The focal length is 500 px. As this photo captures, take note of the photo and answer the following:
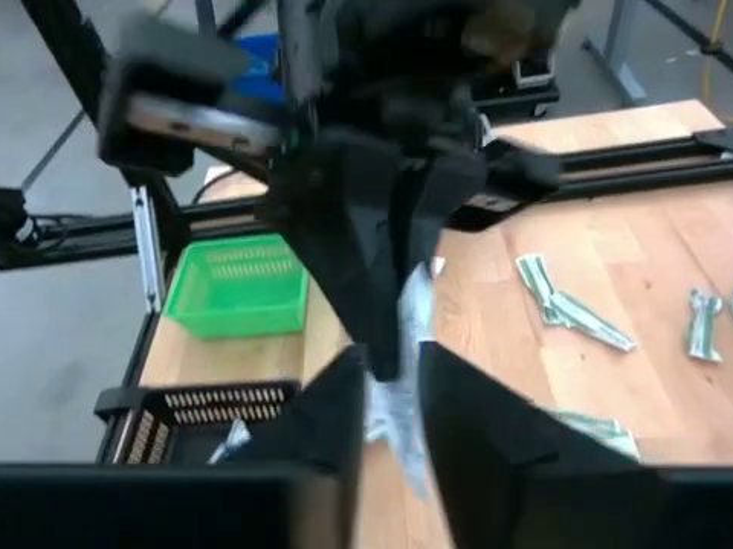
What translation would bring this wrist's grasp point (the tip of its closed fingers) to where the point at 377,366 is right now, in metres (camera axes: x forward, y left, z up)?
(0.054, 0.001, -0.011)

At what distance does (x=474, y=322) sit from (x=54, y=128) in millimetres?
2962

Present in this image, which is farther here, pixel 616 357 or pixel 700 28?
pixel 700 28

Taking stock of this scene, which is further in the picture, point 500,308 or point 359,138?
point 500,308

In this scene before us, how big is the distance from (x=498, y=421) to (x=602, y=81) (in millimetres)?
2584

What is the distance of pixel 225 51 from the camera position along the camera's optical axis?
140mm

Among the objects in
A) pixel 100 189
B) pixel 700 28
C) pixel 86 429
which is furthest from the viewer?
pixel 700 28

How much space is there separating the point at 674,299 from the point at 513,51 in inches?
17.07

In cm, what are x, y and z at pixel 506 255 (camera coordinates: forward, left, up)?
(57.5, -15.8, 2.2)

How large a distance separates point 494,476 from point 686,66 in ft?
9.232

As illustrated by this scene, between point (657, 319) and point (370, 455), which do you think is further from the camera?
point (657, 319)

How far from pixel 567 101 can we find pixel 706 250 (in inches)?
74.17

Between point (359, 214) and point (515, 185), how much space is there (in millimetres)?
87

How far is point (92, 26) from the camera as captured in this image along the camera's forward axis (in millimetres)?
473

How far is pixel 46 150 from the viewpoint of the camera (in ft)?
8.214

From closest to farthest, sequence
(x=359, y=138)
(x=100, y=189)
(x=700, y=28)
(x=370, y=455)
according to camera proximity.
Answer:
(x=359, y=138) < (x=370, y=455) < (x=100, y=189) < (x=700, y=28)

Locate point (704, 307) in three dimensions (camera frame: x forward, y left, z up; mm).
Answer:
(486, -321, -31)

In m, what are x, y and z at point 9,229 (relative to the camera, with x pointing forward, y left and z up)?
(0.637, 0.477, 0.060)

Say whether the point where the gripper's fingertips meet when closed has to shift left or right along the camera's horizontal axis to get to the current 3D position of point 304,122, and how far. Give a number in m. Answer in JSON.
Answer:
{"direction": "left", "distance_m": 0.026}

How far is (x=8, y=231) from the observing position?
639 mm

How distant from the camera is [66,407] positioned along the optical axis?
1.431m

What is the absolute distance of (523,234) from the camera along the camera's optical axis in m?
0.595

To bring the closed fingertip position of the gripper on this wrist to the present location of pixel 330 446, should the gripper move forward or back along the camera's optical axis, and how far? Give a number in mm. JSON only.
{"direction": "back", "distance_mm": 47}

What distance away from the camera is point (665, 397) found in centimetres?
43.7

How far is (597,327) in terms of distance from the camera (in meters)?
0.489

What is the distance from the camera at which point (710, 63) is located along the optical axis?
2.284 m

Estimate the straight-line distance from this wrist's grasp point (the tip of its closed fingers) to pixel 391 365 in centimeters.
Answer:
5.3
